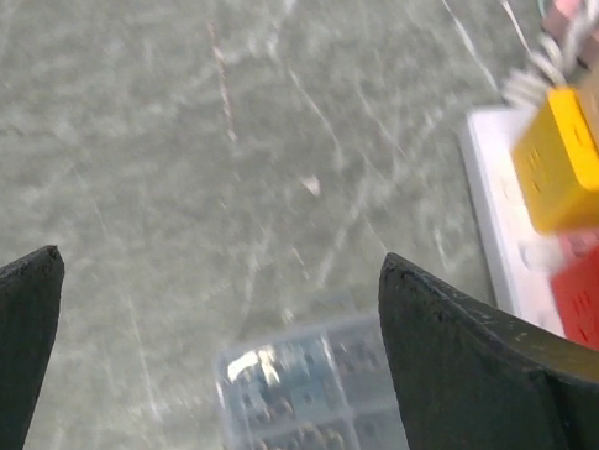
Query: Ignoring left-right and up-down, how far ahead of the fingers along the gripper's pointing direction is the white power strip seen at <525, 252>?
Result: 8.7 cm
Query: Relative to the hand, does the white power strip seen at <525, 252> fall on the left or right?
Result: right
